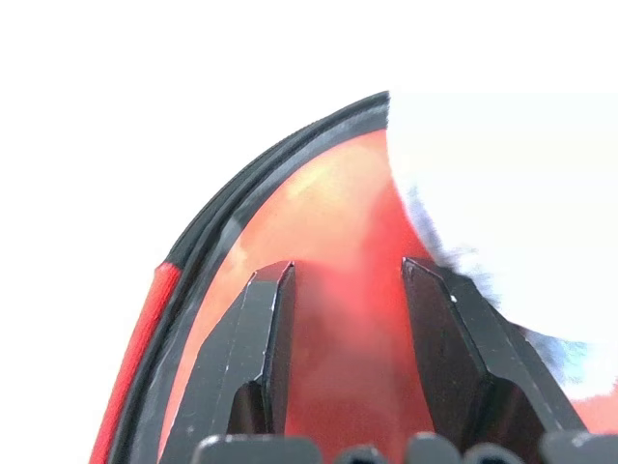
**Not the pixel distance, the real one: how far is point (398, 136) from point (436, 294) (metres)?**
0.036

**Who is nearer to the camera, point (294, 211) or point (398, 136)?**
point (398, 136)

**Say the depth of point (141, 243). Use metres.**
0.117

